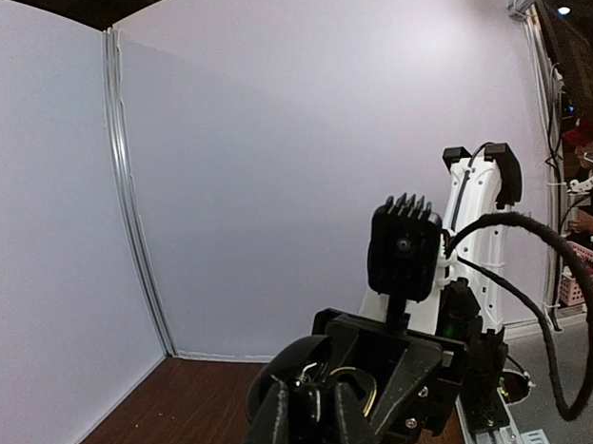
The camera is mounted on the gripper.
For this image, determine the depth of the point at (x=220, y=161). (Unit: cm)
71.4 cm
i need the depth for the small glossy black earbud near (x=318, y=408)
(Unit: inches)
3.2 in
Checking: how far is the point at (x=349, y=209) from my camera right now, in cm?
66.3 cm
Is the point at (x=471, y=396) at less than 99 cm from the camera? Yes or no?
yes
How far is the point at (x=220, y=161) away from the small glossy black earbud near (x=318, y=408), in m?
0.685 m
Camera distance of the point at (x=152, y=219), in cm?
79.0 cm
